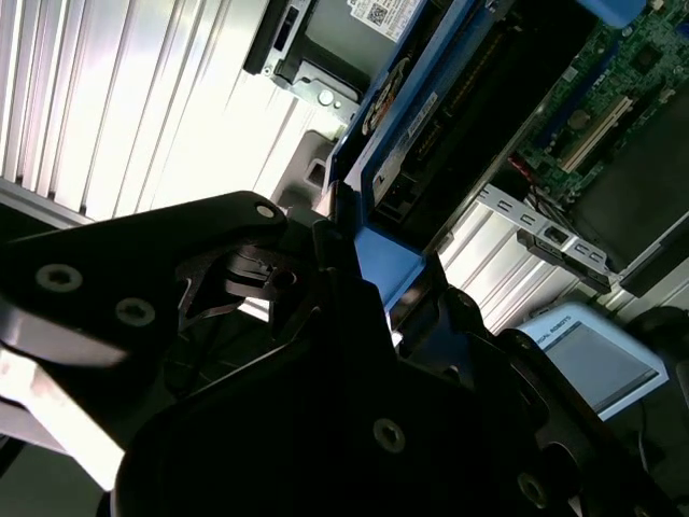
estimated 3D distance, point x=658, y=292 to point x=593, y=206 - 21.4 cm
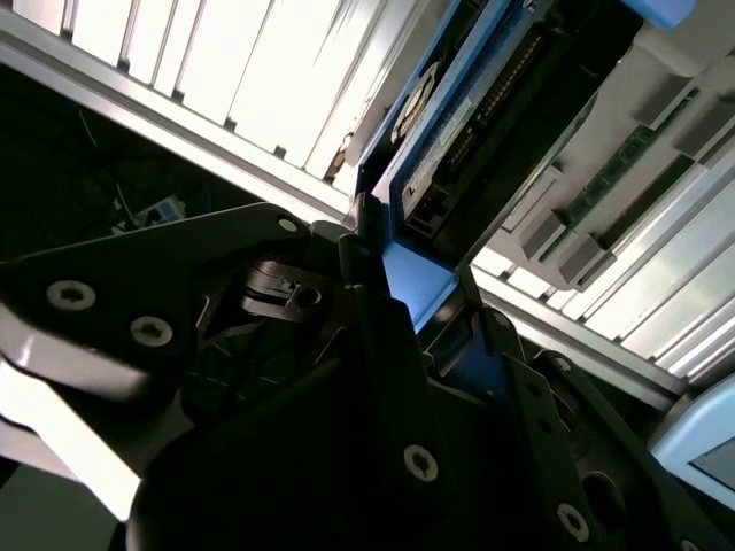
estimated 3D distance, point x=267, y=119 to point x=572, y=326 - 29.7 cm
